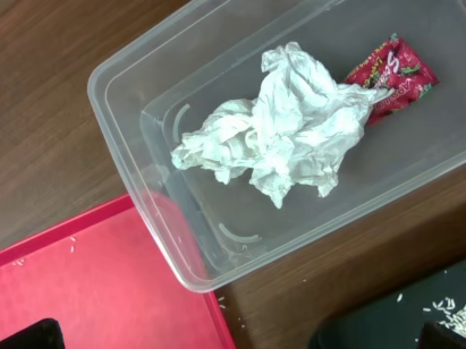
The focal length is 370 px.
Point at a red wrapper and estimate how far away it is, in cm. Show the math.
Position in the image: (392, 69)
Edge pixels: (368, 58), (406, 106)
Size in the image = √((406 - 368)² + (106 - 58)²) = 61 px
Actual size ≈ 5.2 cm
Depth = focal length × actual size / size in the image = 370 × 5.2 / 61 = 31.5 cm
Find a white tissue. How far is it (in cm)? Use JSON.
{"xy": [284, 135], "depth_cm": 30.4}
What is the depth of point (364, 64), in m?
0.31
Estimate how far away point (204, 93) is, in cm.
35.6
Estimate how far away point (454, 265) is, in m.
0.31
